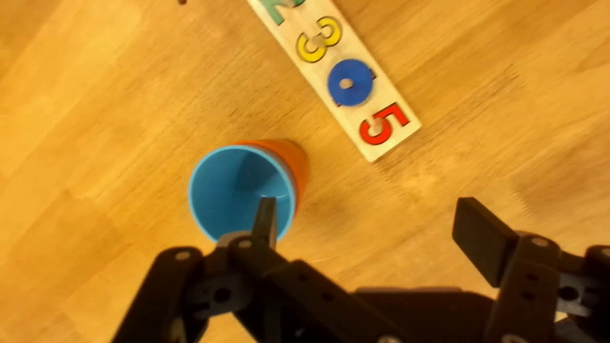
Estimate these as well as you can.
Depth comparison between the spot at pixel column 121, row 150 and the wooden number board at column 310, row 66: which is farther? spot at pixel column 121, row 150
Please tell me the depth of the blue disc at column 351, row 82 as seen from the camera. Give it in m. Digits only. 0.287
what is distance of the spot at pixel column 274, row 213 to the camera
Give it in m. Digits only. 0.143
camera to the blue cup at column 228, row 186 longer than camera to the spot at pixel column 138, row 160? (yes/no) No.
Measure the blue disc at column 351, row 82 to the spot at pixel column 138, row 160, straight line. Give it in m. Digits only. 0.239
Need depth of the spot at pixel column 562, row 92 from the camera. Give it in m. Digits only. 0.278
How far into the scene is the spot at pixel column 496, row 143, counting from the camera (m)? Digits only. 0.297
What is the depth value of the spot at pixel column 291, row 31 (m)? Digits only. 0.297
